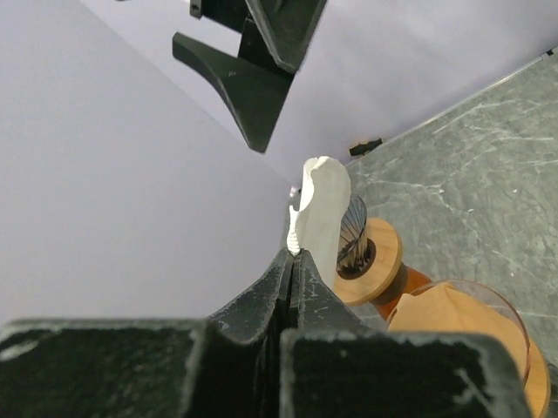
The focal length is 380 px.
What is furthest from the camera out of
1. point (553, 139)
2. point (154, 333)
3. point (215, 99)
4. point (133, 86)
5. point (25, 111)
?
point (215, 99)

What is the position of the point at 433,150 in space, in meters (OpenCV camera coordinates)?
(0.293, -0.111, 0.689)

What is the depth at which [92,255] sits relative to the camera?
0.57 metres

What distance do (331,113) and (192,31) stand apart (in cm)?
32.8

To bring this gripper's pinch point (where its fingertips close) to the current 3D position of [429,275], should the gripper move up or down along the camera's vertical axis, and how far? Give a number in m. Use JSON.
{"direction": "down", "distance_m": 0.081}

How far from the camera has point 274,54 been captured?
20.1 centimetres

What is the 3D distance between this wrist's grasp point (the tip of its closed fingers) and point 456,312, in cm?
20.4

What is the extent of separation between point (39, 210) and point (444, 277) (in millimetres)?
574

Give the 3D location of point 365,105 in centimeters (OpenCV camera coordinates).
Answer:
(19.0, -22.5, 80.6)

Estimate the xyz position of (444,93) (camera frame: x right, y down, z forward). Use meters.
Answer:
(0.345, -0.241, 0.757)

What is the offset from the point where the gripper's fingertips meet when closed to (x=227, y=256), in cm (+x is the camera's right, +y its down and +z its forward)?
(-10.6, 7.5, 60.5)

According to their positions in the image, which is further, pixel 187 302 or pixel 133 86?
pixel 133 86

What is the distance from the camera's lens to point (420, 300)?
31.4cm

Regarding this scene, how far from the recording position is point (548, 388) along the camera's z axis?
10.49 inches

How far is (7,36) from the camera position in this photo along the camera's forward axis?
61.6cm

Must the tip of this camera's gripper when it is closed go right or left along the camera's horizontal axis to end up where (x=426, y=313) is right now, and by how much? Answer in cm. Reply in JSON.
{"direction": "right", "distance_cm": 11.6}

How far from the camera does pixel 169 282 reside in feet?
2.10

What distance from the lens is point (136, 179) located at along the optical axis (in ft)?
2.21

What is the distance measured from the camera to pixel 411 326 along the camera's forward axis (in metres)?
0.31

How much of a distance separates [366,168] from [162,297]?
483mm

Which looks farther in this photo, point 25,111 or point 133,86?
point 133,86

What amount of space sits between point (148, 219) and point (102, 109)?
0.701ft

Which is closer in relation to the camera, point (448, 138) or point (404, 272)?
point (404, 272)

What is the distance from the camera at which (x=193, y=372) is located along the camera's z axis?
3.3cm

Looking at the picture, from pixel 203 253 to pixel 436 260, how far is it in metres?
0.41

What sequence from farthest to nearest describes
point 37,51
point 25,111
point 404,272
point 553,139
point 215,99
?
point 215,99 → point 37,51 → point 25,111 → point 553,139 → point 404,272

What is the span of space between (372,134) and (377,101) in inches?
3.40
